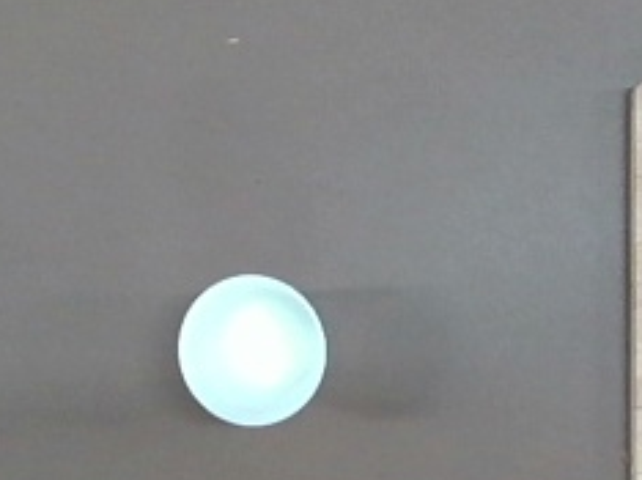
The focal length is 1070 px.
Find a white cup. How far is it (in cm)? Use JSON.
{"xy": [251, 333], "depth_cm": 53.8}
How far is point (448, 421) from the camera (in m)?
0.616
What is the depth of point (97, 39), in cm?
61.3
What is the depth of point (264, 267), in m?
0.617
